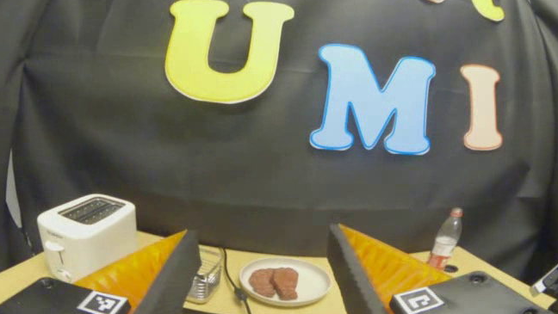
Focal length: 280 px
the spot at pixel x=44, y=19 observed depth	56.7 cm.
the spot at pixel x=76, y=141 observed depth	63.8 cm.
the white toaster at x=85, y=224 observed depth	38.8 cm.
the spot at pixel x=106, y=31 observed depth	62.0 cm.
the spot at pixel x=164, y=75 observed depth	65.0 cm.
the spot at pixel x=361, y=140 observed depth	70.6 cm.
